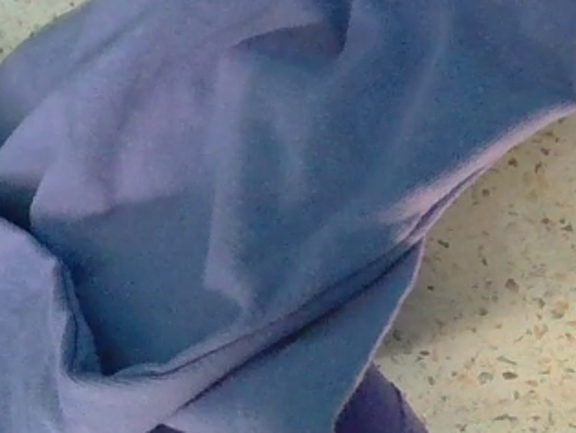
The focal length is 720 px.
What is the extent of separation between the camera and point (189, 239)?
0.667 feet

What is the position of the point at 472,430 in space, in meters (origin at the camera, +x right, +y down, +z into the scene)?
(0.051, 0.059, 0.192)

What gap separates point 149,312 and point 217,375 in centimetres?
3.9

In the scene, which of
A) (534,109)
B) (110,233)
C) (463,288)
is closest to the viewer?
(534,109)

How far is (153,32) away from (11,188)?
0.072 meters

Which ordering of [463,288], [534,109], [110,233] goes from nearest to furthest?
[534,109] → [463,288] → [110,233]

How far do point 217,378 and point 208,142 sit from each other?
67 mm

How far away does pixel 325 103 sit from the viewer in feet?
0.617

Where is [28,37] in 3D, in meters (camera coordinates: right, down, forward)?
(-0.086, -0.059, 0.247)

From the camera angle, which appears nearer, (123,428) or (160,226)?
(123,428)

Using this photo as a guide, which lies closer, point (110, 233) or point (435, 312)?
point (435, 312)

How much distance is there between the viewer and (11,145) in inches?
9.06

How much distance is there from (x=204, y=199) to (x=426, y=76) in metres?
0.069

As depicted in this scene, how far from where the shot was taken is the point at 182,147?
0.684ft

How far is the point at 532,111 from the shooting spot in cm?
17.0

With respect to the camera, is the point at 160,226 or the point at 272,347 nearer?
the point at 272,347

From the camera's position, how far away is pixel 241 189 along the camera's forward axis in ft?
0.626

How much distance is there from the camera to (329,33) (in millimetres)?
196

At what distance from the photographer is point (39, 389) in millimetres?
207

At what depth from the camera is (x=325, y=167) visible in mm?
184

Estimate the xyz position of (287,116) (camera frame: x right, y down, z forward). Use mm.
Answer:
(0, -26, 190)

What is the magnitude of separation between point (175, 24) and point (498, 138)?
0.093 metres

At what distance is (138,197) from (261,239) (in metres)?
0.048
